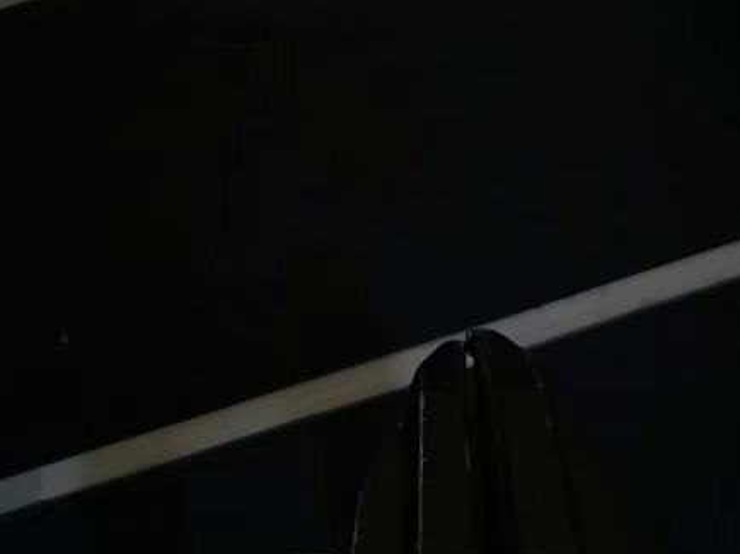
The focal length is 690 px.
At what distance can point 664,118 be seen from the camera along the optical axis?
33.6 centimetres

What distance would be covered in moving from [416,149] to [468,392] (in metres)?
0.274

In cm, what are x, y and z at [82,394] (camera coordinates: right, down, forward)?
(-13.6, 5.5, 34.2)

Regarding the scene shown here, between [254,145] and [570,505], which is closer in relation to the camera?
[570,505]

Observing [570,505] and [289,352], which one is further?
[289,352]

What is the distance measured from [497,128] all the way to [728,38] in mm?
133

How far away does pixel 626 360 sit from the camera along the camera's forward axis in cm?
31.3

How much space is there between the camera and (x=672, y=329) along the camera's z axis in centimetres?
31.2

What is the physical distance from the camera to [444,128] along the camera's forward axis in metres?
0.351

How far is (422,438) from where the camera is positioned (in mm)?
83

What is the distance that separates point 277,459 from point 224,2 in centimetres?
25.5

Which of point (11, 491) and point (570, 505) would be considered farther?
point (11, 491)

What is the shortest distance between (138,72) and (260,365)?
186mm

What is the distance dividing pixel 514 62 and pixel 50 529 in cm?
31.7

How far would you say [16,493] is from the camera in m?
0.337

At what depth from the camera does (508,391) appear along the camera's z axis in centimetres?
8.8

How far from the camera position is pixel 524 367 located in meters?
0.094

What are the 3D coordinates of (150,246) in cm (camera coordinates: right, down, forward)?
(-11.1, -1.6, 35.7)

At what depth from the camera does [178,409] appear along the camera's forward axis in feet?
1.090

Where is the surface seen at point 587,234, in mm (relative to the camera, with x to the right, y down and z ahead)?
(105, -21, 327)
